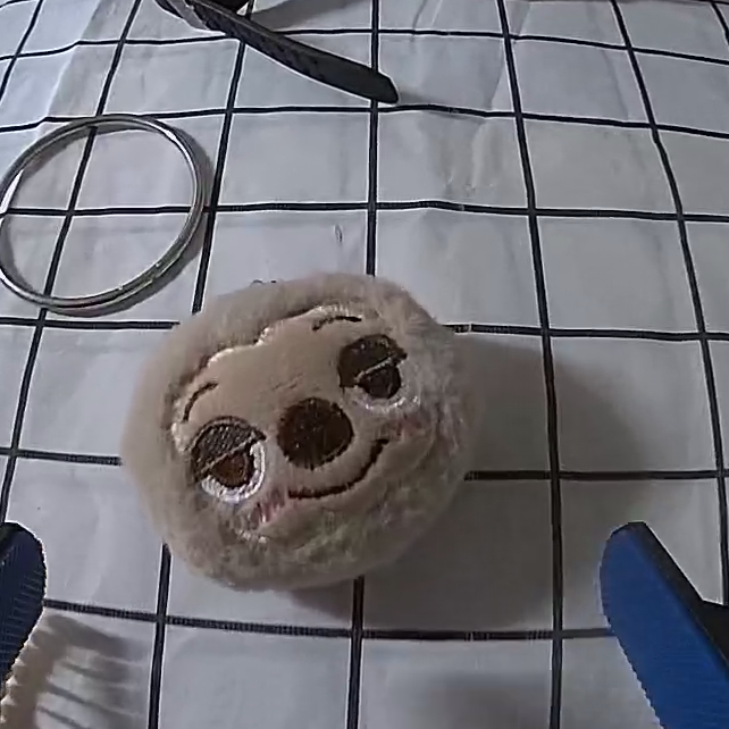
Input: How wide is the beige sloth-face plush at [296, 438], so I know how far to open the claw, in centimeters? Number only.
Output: 6.8
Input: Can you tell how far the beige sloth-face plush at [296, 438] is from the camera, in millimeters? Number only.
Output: 132
